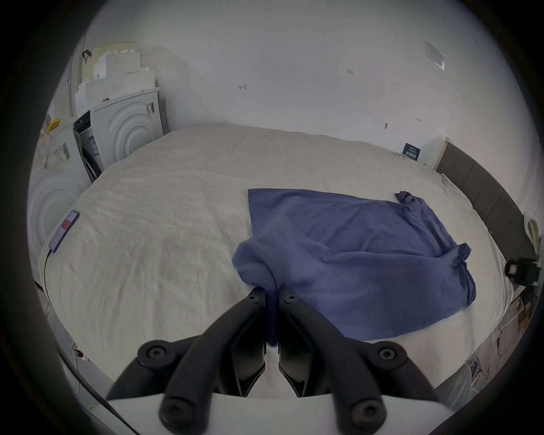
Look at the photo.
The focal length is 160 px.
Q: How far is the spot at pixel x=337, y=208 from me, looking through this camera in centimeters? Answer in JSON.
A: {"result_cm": 34.2}
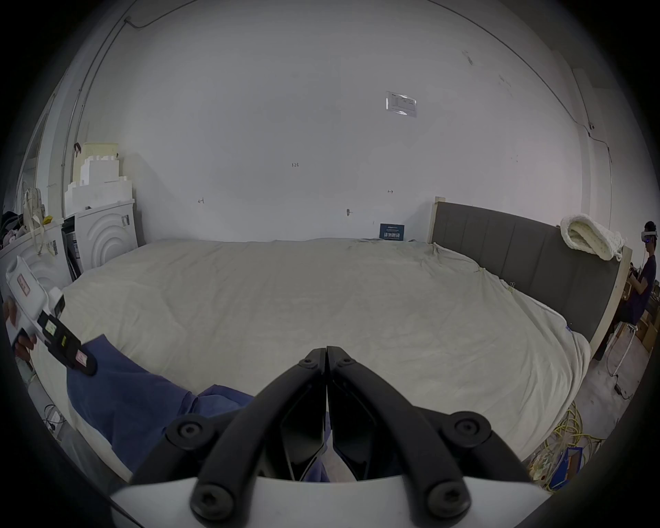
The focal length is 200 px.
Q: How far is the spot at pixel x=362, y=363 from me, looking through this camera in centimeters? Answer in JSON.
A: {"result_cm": 33.3}
